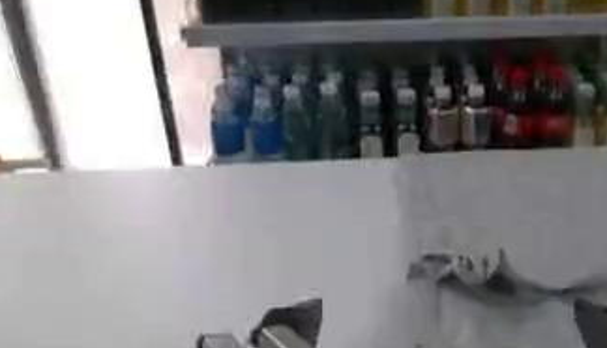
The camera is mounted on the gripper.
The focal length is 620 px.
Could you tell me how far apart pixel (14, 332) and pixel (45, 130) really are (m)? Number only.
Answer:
1.806
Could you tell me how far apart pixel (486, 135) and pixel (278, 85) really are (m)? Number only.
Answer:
0.456
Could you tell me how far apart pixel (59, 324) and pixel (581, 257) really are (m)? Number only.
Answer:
0.268
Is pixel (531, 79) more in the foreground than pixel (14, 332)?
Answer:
nope
